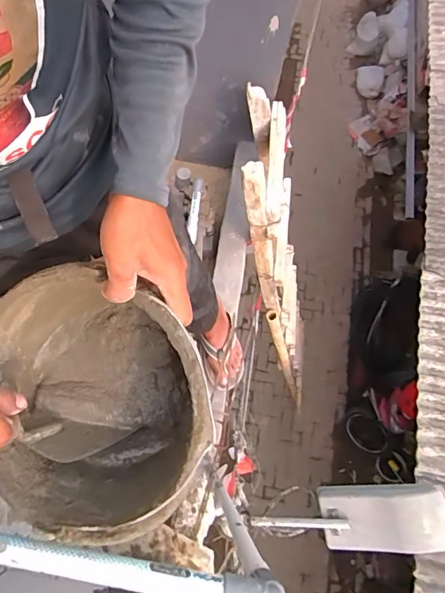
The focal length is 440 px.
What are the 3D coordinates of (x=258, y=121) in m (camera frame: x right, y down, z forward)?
(0.105, -0.516, 1.243)

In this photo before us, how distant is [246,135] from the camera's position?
146.5cm

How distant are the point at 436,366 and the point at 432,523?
1.133 metres

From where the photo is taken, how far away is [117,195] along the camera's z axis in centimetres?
35.1

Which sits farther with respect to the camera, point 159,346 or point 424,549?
point 424,549

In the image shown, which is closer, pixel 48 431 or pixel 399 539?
pixel 48 431

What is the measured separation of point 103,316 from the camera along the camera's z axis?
517 millimetres

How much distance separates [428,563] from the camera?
1876mm

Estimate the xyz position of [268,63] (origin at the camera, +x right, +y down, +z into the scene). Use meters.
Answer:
(0.122, -0.624, 1.119)

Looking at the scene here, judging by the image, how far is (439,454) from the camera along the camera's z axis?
2.014 m

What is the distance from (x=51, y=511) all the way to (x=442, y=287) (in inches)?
86.91

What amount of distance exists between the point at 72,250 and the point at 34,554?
32.3 cm

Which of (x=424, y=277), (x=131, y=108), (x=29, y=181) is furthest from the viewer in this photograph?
(x=424, y=277)

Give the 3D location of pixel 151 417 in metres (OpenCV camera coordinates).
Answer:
(-0.082, 0.133, 0.503)

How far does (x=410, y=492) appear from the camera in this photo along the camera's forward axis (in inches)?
46.79

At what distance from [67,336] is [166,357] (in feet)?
0.397

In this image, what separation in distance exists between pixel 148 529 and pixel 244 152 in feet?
4.337

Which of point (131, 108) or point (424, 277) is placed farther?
point (424, 277)

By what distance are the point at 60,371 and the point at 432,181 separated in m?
2.382

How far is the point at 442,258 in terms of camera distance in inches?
89.57

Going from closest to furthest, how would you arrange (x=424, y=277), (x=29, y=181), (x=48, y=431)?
(x=29, y=181)
(x=48, y=431)
(x=424, y=277)

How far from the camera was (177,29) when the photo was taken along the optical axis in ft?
1.127

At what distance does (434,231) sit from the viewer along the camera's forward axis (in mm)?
2315
